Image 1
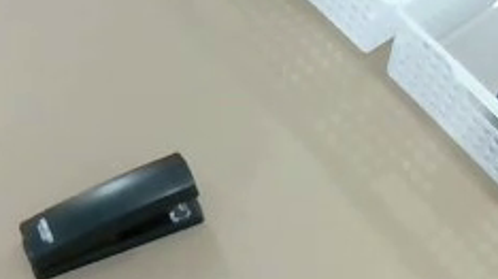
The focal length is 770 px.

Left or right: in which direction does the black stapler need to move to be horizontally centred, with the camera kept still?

right

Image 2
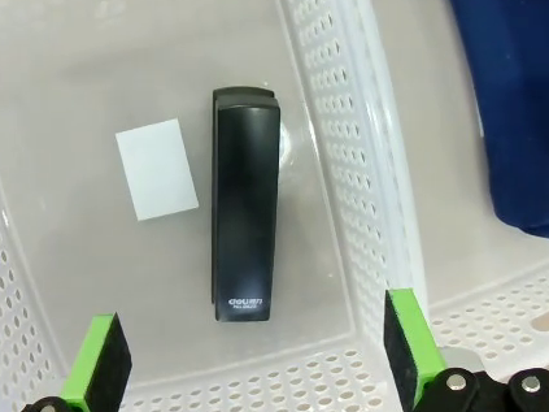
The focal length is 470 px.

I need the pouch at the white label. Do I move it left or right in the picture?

left

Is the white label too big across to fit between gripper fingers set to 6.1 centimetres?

No.

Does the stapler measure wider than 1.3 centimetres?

Yes.

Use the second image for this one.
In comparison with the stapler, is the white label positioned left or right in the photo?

left

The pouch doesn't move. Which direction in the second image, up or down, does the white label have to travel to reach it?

up

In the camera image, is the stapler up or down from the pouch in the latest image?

down

